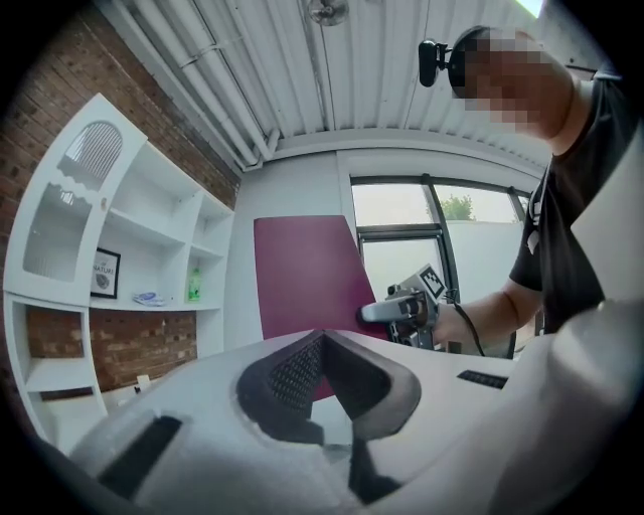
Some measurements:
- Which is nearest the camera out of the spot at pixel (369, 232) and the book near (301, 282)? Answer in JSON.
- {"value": "book near (301, 282)"}
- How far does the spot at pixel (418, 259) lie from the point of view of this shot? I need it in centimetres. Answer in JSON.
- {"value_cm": 138.0}
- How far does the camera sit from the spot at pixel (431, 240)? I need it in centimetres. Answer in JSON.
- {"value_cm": 140.9}
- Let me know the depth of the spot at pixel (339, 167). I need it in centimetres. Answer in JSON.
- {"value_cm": 136.6}
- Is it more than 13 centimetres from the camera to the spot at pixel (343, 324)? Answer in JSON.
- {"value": true}
